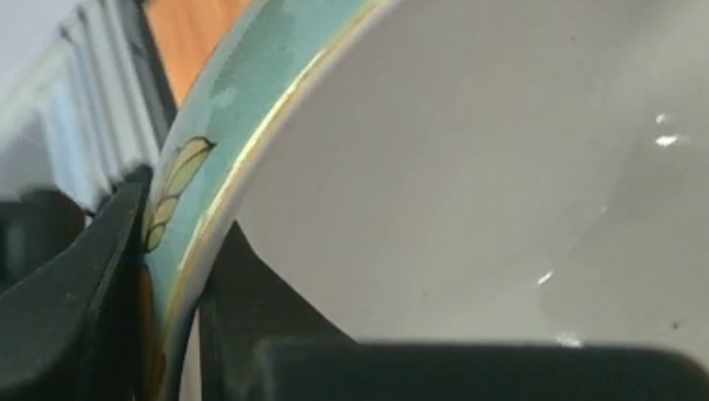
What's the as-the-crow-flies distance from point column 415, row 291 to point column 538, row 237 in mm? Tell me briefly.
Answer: Around 33 mm, point to point.
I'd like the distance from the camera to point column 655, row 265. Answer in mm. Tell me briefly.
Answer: 202 mm from the camera.
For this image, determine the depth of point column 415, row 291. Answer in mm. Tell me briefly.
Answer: I'd estimate 196 mm.
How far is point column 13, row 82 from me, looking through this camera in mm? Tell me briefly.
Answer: 793 mm or so.
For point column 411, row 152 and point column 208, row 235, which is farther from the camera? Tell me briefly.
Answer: Point column 411, row 152 is the more distant one.
